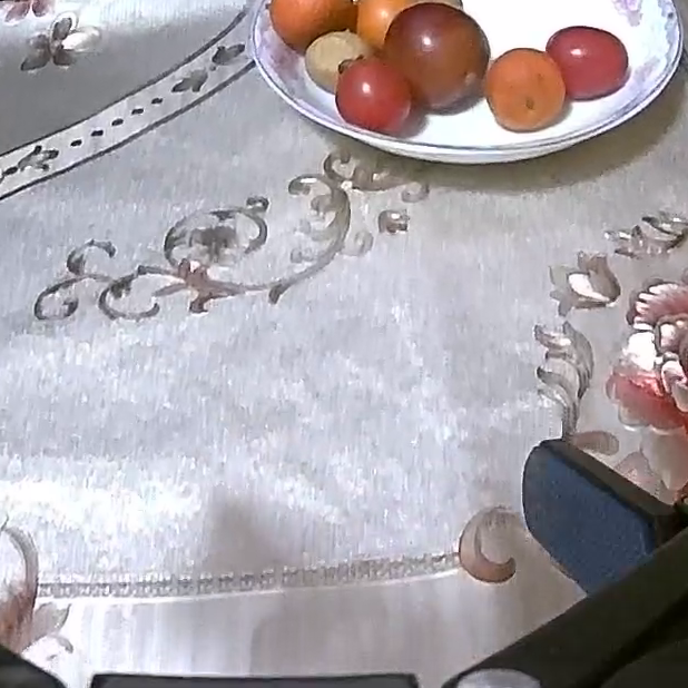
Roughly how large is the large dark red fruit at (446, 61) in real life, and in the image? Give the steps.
True size: about 4.1 cm
Opposite edges: (405, 9), (473, 95)
Size in the image = sqrt((473 - 405)^2 + (95 - 9)^2) = 110 px
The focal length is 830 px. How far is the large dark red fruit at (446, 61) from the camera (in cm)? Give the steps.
Distance from the camera = focal length * true size / size in the image = 830 * 4.1 / 110 = 30.9 cm
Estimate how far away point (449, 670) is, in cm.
18.4
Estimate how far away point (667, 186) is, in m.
0.28
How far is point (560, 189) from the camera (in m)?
0.29
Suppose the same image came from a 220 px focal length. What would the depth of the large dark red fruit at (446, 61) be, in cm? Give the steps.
Distance from the camera = focal length * true size / size in the image = 220 * 4.1 / 110 = 8.2 cm
